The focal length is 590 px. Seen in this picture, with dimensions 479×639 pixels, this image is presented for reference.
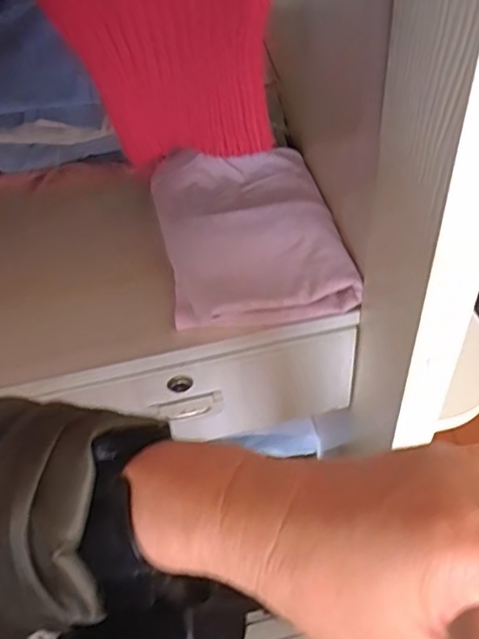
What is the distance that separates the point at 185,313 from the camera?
0.530m

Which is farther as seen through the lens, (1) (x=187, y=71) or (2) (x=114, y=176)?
(2) (x=114, y=176)

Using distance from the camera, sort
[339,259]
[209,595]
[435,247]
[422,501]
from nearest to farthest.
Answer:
1. [422,501]
2. [209,595]
3. [435,247]
4. [339,259]

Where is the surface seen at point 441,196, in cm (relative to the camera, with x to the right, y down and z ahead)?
(11.4, -7.0, 33.0)

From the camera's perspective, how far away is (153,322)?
0.548 m

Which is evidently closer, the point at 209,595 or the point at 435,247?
the point at 209,595

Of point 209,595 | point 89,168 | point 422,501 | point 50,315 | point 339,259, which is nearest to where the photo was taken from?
point 422,501

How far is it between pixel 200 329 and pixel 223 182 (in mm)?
155

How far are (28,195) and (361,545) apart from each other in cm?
58.8

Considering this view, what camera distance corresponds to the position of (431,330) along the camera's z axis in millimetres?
408

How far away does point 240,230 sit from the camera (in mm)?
557

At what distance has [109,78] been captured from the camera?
0.295 m

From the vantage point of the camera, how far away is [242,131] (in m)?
0.298

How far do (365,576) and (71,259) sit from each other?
50.7cm

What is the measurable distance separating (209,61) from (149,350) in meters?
0.296

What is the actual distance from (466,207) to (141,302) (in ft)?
1.076

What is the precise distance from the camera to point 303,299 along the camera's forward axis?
0.520 m

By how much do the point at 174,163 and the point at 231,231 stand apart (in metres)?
0.101

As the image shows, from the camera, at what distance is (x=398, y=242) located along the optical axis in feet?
1.527

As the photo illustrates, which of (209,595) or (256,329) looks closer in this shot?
(209,595)

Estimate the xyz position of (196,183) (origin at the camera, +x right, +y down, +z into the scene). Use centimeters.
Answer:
(-4.2, -13.4, 58.3)

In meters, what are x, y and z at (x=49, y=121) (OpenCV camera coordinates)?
(-0.197, -0.206, 0.620)

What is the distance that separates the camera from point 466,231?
346mm
